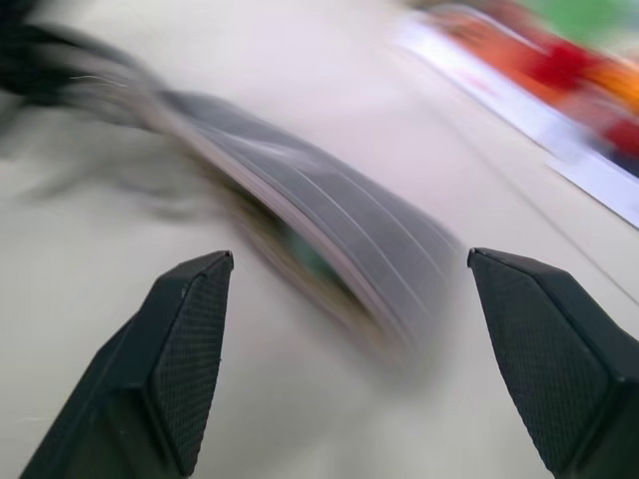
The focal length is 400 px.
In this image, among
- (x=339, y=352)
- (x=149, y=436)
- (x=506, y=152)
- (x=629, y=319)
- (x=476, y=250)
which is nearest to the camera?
(x=149, y=436)

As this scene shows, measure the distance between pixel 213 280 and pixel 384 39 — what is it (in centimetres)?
38.9

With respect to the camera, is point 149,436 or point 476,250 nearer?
point 149,436

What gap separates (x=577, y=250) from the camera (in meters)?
0.266

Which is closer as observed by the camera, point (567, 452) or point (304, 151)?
point (567, 452)

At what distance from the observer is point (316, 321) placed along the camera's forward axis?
0.573 ft

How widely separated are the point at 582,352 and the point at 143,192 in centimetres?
21.1

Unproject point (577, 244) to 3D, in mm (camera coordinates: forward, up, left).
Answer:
(270, -4, -183)

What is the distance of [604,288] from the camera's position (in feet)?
0.812

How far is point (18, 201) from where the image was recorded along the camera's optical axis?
202 mm

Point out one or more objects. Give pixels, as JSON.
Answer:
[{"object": "highlighter", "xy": [305, 254]}]

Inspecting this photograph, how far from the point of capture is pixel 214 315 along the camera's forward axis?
8.5 centimetres

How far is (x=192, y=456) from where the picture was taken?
7.0 centimetres

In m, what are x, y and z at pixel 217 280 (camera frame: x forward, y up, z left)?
(0.088, -0.009, 0.022)

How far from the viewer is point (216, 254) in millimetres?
99

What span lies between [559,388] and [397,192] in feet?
0.636

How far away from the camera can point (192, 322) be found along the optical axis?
2.81 inches

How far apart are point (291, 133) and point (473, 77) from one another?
19.4 centimetres
